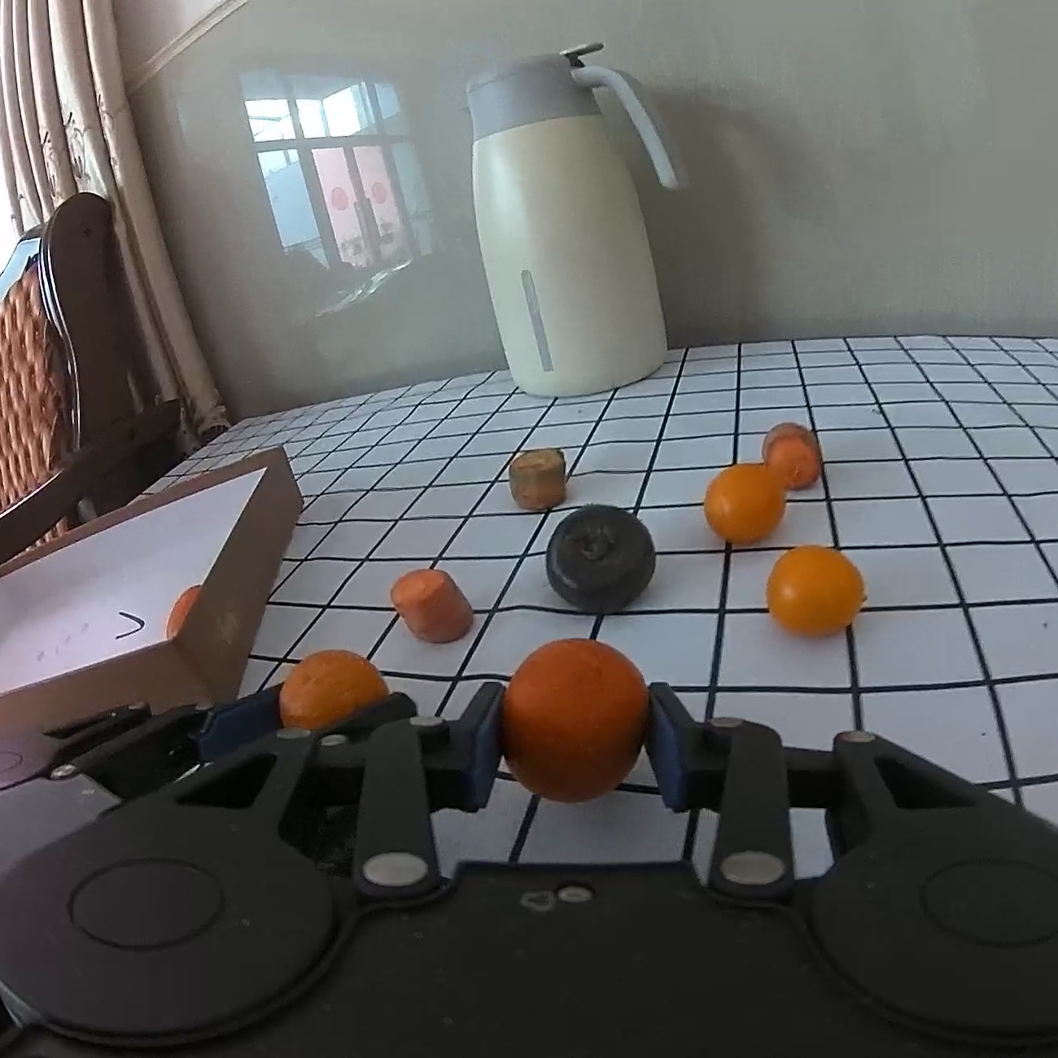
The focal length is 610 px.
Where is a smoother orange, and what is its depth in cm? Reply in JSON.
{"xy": [574, 703], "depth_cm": 11.7}
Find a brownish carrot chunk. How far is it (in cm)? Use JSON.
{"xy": [539, 472], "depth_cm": 30.7}
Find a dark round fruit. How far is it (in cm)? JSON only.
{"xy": [601, 548], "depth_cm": 23.0}
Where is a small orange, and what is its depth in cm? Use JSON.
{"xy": [815, 585], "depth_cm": 18.8}
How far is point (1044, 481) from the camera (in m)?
0.241
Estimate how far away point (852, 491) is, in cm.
27.2
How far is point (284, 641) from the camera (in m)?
0.262
